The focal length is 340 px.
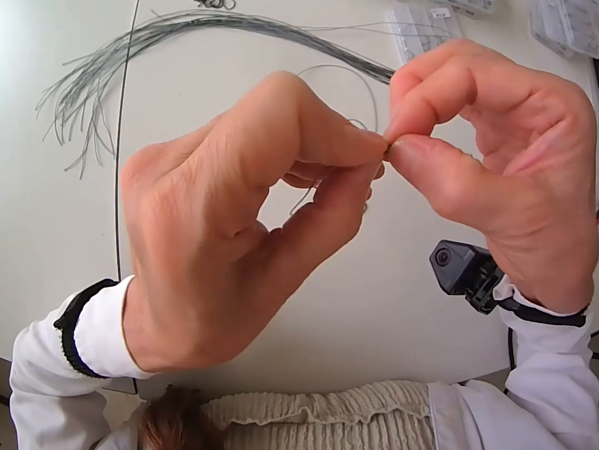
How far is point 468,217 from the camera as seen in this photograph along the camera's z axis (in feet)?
0.30

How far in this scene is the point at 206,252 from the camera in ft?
0.25

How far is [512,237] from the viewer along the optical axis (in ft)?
0.30

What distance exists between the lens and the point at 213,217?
0.237 feet

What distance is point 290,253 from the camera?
10.1cm

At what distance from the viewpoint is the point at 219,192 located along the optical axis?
0.07 meters

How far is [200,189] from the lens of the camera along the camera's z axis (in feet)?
0.23

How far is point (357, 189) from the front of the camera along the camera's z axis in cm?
9.9

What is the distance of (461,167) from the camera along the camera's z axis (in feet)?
0.28
